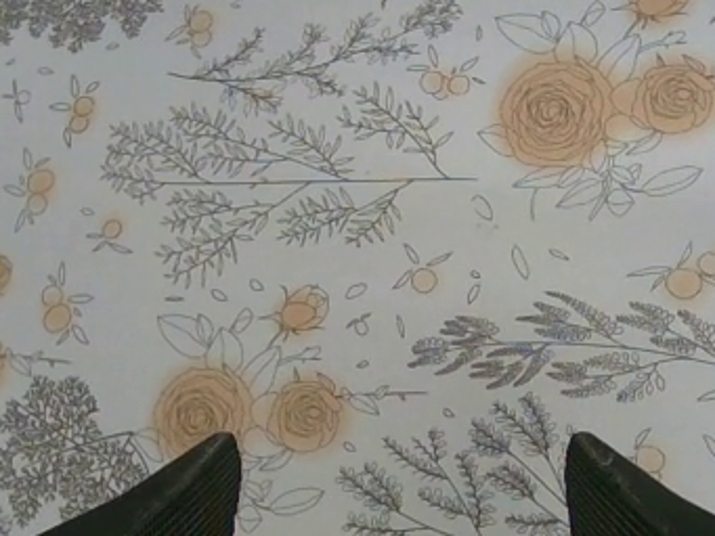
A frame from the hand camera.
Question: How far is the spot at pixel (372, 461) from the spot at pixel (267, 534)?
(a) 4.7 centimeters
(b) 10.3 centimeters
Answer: (a)

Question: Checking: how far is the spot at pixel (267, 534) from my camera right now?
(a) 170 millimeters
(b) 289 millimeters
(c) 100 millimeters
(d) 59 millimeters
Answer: (b)

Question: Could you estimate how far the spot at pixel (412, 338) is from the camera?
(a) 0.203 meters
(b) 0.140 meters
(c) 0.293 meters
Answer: (c)

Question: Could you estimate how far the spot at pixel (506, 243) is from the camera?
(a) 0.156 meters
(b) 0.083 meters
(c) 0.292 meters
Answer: (c)

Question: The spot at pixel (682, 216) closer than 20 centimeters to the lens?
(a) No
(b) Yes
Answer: (a)

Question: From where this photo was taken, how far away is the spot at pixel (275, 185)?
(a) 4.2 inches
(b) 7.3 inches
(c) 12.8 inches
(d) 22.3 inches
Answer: (c)

